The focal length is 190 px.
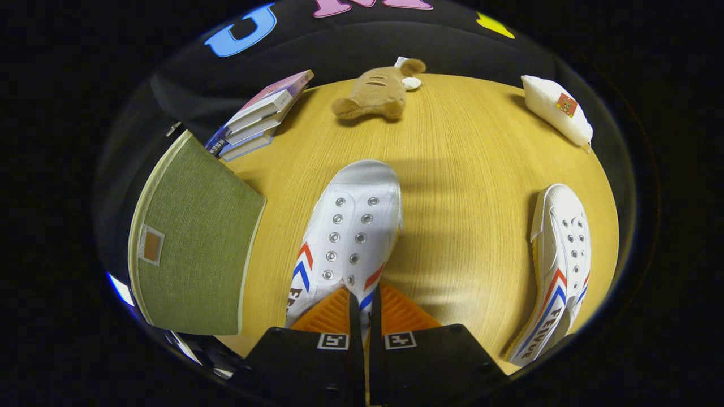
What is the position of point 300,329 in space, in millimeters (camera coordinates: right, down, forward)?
(-36, 74, 75)

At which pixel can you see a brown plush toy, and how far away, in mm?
(373, 94), 243 mm

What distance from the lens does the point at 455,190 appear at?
19.4 centimetres

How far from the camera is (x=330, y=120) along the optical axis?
0.330 m

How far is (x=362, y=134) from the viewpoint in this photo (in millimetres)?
279

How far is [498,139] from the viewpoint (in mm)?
210

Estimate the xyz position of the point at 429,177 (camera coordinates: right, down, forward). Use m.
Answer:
(0.074, -0.045, 0.209)

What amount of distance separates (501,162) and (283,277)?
0.327 metres

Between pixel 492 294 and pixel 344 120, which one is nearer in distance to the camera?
pixel 492 294

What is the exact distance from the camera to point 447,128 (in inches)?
9.55

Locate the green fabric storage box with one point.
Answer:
(192, 243)

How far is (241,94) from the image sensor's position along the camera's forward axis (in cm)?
49.6

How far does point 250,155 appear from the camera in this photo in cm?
35.0

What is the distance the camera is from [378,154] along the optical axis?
0.812 ft

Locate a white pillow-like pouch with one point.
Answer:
[557,108]

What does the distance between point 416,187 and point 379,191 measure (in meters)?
0.077

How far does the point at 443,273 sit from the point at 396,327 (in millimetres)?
95

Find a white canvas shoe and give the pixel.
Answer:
(353, 226)

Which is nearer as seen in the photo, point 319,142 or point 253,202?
point 253,202

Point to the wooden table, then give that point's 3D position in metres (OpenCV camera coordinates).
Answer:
[464, 170], at (0.119, -0.057, 0.202)

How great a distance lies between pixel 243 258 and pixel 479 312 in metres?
0.296

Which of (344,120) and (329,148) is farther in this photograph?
(344,120)
